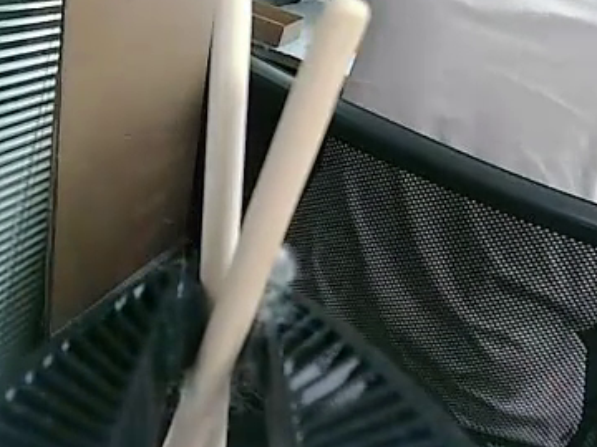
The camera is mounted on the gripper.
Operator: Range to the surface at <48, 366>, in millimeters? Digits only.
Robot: 101
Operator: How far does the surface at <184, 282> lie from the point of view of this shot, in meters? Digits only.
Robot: 0.125
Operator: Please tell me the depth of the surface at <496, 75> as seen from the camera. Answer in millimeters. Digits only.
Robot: 716
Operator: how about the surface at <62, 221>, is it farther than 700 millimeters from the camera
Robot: yes
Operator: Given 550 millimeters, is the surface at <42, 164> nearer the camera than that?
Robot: no
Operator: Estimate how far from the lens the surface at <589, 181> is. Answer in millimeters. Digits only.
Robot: 706
